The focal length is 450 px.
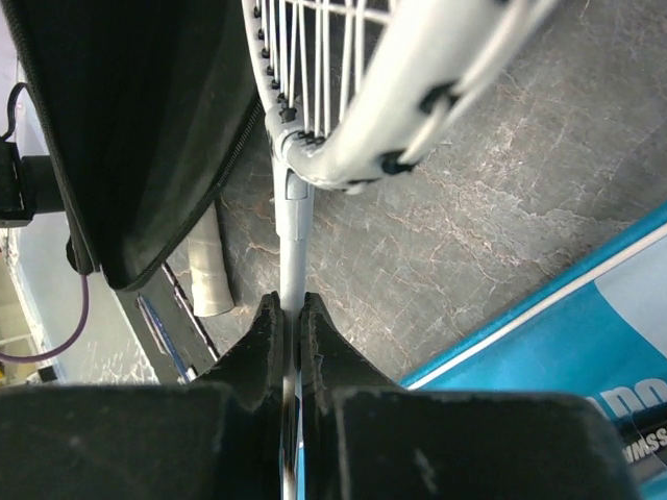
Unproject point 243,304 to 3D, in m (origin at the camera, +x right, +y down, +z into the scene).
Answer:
(-0.067, 0.040, 0.329)

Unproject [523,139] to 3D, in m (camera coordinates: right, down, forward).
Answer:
(0.073, -0.043, 0.179)

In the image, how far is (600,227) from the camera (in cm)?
16.6

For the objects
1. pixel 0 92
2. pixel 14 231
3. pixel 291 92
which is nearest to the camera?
pixel 291 92

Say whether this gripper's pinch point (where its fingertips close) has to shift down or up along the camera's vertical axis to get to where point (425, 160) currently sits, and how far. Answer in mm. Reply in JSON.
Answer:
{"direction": "up", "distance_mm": 58}

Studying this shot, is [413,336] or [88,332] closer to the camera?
[413,336]

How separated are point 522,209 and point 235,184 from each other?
0.641ft

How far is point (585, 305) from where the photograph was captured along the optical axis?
165 millimetres

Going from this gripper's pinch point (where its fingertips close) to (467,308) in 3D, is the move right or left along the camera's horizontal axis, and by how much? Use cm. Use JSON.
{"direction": "right", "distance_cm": 7.2}

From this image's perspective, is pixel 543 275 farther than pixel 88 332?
No

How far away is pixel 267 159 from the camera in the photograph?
28.4cm

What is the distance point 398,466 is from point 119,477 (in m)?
0.019

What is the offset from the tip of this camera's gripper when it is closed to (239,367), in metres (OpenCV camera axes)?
(-0.005, 0.005, -0.065)

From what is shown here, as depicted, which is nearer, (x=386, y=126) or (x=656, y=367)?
(x=386, y=126)

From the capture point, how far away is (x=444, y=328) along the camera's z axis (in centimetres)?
21.7

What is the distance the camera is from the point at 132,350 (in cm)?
48.9

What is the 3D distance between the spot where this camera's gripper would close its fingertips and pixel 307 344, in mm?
50

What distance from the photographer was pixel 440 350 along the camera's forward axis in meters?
0.220

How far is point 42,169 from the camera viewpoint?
447 millimetres

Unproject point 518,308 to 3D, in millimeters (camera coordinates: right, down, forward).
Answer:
(74, 24, 187)

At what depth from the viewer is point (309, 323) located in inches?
4.44

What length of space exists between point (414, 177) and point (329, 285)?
0.276 ft

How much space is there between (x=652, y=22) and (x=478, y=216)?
0.084 m

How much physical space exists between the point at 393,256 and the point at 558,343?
0.274 ft

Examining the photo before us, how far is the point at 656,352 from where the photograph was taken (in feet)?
0.495

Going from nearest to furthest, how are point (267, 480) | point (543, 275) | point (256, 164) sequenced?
point (267, 480) → point (543, 275) → point (256, 164)

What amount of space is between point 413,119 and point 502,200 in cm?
13.4
